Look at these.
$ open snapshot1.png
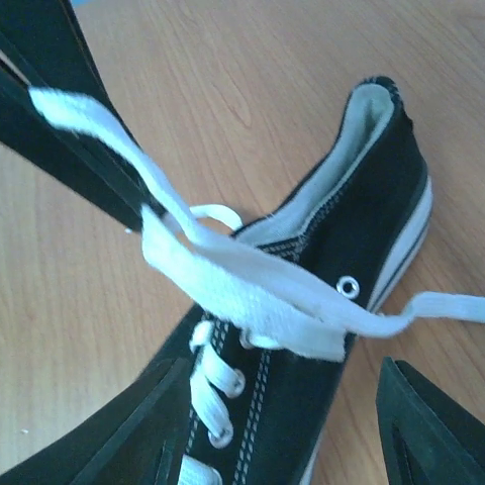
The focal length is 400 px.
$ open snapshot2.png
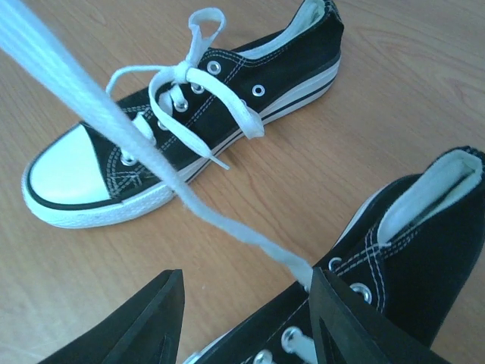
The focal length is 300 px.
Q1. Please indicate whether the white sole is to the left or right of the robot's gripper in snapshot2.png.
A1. left

